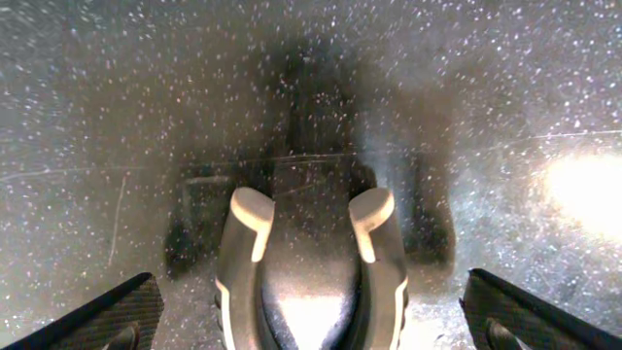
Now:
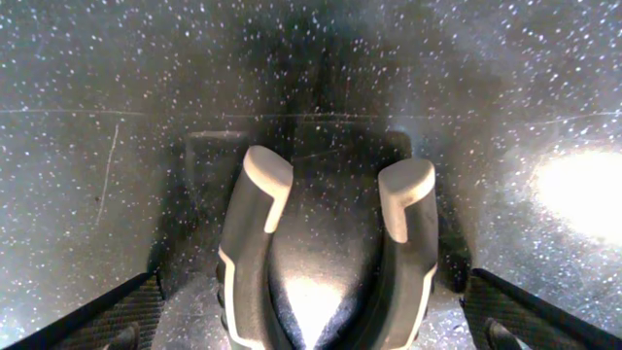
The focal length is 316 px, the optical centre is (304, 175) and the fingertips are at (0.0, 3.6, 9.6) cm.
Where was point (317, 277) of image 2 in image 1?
[306, 298]
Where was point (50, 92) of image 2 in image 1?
[67, 156]
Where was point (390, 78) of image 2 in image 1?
[350, 122]
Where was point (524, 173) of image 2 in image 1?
[478, 192]
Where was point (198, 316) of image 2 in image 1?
[202, 342]
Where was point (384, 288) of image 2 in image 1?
[364, 304]
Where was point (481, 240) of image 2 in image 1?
[450, 254]
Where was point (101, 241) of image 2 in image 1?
[113, 279]
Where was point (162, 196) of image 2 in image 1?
[165, 236]
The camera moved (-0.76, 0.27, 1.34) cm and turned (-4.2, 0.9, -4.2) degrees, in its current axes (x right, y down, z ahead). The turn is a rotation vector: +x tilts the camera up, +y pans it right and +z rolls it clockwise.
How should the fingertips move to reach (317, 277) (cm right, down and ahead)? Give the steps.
Same point in image 1: (306, 298)
Lens distortion: small
With the camera's turn undone = (306, 298) rotated by (4.2, -0.9, 4.2) degrees = (293, 272)
Disparity in x = 293 - 317 = -24 px
Pixels from centre = 293 - 304 = -11 px
Depth = (focal length · move right - pixels from centre · move ahead) / disparity = (316 · (-0.76) - (-11) · 1.34) / (-24) = (-240.16 - (-14.74)) / (-24) = -225.42 / (-24) = 9.4 cm
Right of the camera = (x - centre x) · depth / focal length = (317 - 304) · 9.4 / 316 = 0.4 cm
Down from the camera = (y - centre y) · depth / focal length = (277 - 175) · 9.4 / 316 = 3.0 cm
From the fingertips = (right, down, depth) - fingertips = (0.4, 3.0, 9.4) - (0.0, 3.6, 9.6) = (0.4, -0.6, -0.2) cm
Is that point where the fingertips would close? yes
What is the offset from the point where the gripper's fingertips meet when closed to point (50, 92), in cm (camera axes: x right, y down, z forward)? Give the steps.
Same point in image 1: (67, 156)
Lens distortion: small
With the camera's turn undone = (67, 156) rotated by (4.2, -0.9, 4.2) degrees = (60, 114)
Disparity in y = 114 - 92 = 22 px
Pixels from centre = 114 - 175 = -61 px
Depth = (focal length · move down - pixels from centre · move ahead) / disparity = (316 · 0.27 - (-61) · 1.34) / 22 = (85.32 - (-81.74)) / 22 = 167.06 / 22 = 7.6 cm
Right of the camera = (x - centre x) · depth / focal length = (50 - 304) · 7.6 / 316 = -6.1 cm
Down from the camera = (y - centre y) · depth / focal length = (92 - 175) · 7.6 / 316 = -2.0 cm
From the fingertips = (right, down, depth) - fingertips = (-6.1, -2.0, 7.6) - (0.0, 3.6, 9.6) = (-6.1, -5.6, -2.0) cm
Is that point where the fingertips would close? no
